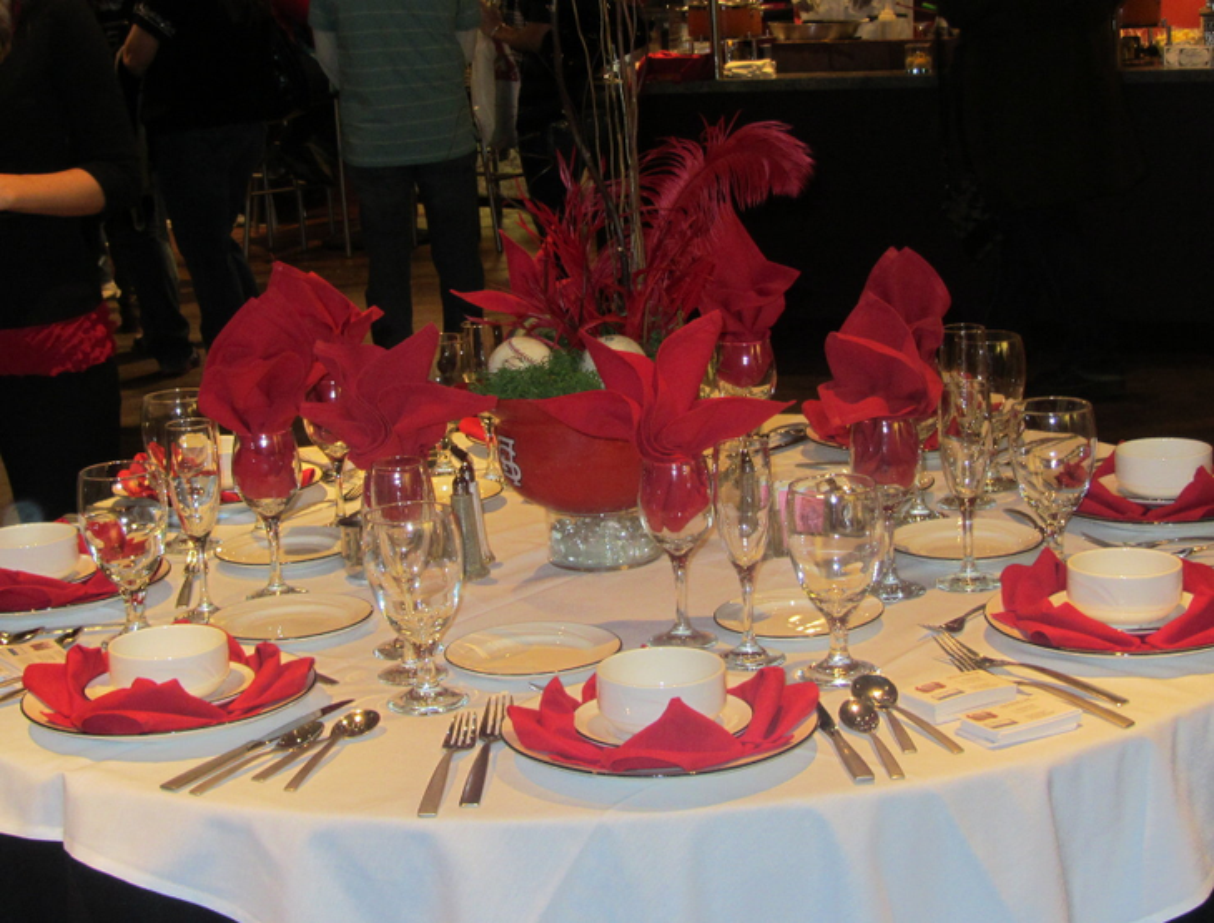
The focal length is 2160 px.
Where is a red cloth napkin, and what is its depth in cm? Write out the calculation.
Pixel: (671, 727)
Endpoints: (521, 740), (817, 704)
Size in pixels = √((817 − 521)² + (740 − 704)²) = 298 px
Real size ≈ 22.3 cm
Depth = focal length × real size ÷ size in pixels = 2160 × 22.3 ÷ 298 = 161.6 cm
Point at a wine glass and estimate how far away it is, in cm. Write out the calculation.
Pixel: (967, 444)
Endpoints: (967, 325), (967, 591)
Size in pixels = 591 − 325 = 266 px
Real size ≈ 25.0 cm
Depth = focal length × real size ÷ size in pixels = 2160 × 25.0 ÷ 266 = 203.0 cm
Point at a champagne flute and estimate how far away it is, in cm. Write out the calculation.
Pixel: (745, 533)
Endpoints: (740, 438), (750, 669)
Size in pixels = √((750 − 740)² + (669 − 438)²) = 231 px
Real size ≈ 19.4 cm
Depth = focal length × real size ÷ size in pixels = 2160 × 19.4 ÷ 231 = 181.4 cm
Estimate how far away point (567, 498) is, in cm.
209.6
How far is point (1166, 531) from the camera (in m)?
2.10
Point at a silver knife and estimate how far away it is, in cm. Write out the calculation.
Pixel: (246, 749)
Endpoints: (163, 789), (351, 699)
Size in pixels = √((351 − 163)² + (789 − 699)²) = 208 px
Real size ≈ 15.8 cm
Depth = focal length × real size ÷ size in pixels = 2160 × 15.8 ÷ 208 = 164.1 cm
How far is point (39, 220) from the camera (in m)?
2.83
